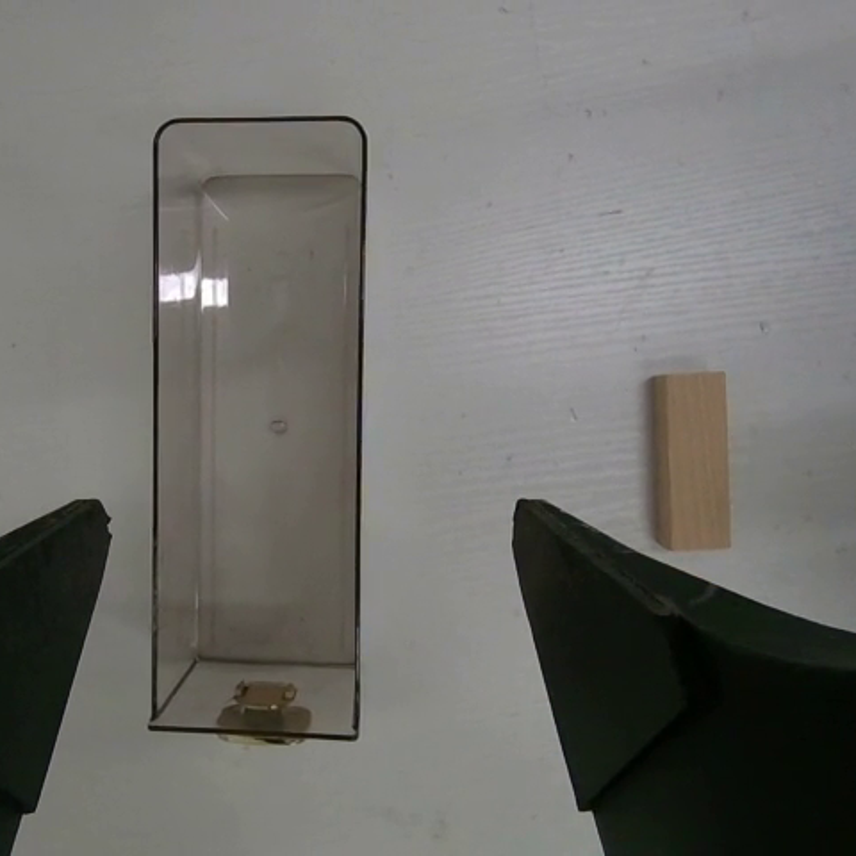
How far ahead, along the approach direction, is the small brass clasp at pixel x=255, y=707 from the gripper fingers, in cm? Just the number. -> 1.0
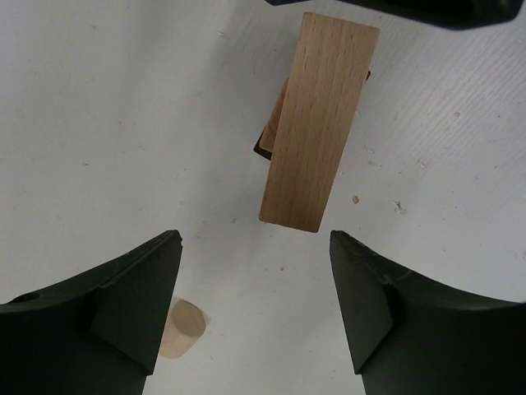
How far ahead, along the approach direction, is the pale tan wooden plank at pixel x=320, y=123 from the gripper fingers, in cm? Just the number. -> 0.9
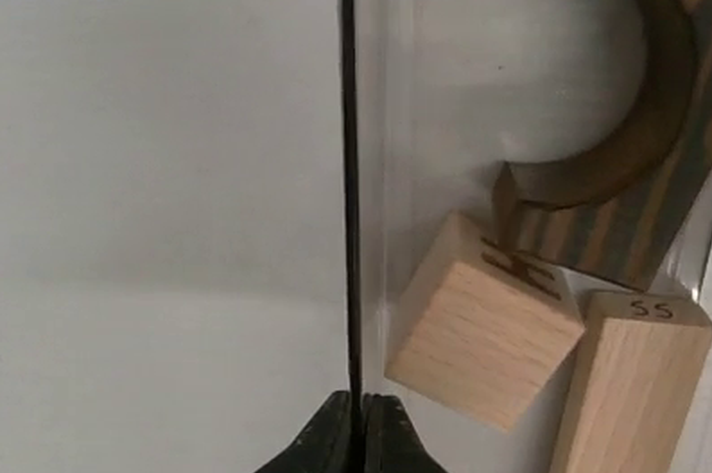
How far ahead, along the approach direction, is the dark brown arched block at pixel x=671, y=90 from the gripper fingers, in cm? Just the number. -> 3.5
